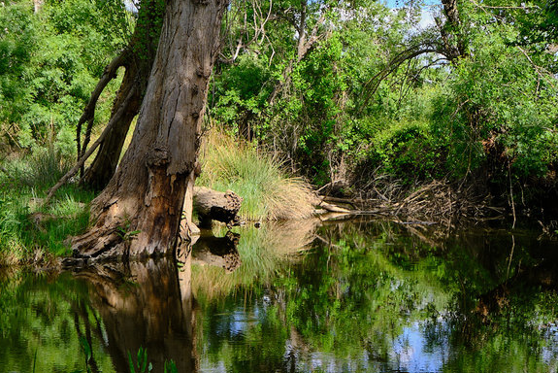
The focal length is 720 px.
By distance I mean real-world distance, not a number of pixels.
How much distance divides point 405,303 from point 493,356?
2.50 m

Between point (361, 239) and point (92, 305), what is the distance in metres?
7.68

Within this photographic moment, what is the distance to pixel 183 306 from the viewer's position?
7.91m

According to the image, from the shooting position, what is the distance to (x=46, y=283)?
910cm

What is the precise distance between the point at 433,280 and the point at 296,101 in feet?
33.2

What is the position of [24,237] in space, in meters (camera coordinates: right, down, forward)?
(-3.46, 0.72, 10.31)

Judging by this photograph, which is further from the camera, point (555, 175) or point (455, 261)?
point (555, 175)

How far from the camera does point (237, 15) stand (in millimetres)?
20399

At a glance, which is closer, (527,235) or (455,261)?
(455,261)

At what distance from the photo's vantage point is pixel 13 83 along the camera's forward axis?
2372cm

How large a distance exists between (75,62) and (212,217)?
47.1 ft

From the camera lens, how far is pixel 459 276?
10007 millimetres

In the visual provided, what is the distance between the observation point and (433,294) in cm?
878

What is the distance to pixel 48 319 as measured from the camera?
7.24 metres

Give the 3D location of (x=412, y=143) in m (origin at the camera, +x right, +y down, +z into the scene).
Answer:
(3.31, -1.05, 17.66)

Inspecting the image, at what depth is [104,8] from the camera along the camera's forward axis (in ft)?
46.0

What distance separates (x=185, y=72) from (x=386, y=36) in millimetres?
11021

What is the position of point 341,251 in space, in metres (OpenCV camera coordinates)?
(1.12, 1.16, 12.82)

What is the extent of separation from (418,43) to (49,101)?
13971 millimetres

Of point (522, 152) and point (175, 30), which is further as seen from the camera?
point (522, 152)

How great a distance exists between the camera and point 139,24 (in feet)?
40.7

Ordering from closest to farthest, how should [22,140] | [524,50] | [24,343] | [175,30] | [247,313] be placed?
1. [24,343]
2. [247,313]
3. [175,30]
4. [524,50]
5. [22,140]

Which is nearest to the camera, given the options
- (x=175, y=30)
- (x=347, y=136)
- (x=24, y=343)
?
(x=24, y=343)
